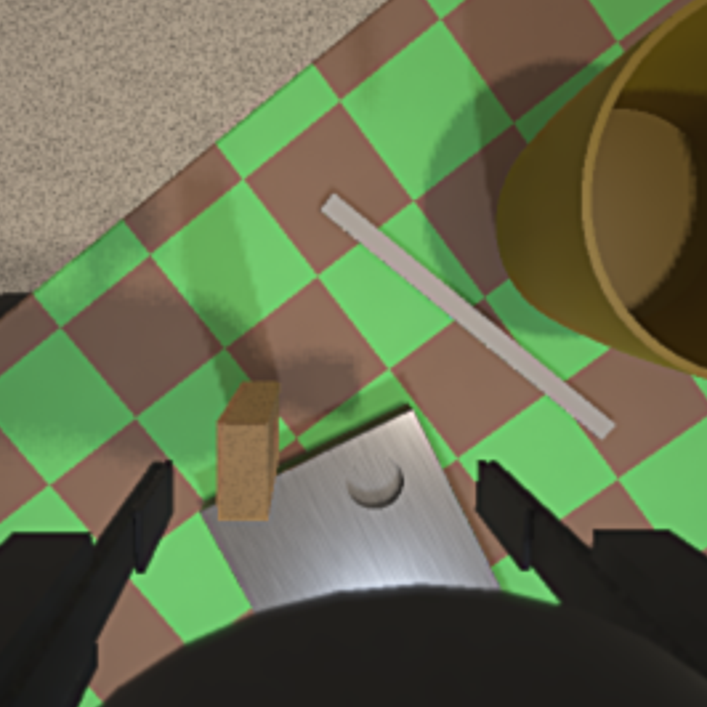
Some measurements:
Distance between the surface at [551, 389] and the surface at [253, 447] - 0.149 meters
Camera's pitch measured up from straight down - 9 degrees
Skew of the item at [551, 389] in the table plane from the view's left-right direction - 39 degrees
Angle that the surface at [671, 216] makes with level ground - 0 degrees
